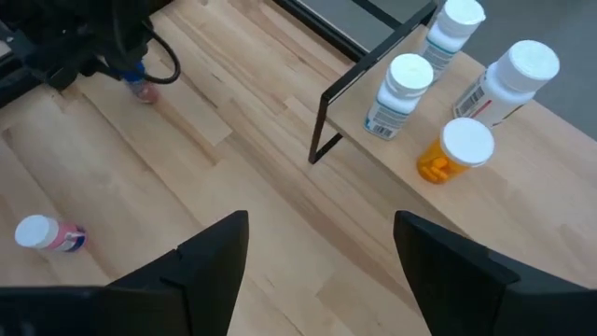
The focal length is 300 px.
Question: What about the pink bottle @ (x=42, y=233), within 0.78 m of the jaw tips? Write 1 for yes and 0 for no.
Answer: 1

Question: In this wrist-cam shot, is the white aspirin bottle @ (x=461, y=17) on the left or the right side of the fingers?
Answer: right

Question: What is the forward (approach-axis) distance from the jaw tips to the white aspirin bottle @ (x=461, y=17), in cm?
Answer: 23.3 cm

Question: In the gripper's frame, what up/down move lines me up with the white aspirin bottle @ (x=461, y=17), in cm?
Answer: 9.4 cm up

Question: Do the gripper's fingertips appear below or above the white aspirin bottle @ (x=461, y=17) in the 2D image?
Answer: below

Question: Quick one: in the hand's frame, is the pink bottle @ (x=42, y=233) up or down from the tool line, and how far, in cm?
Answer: 14.1 cm down

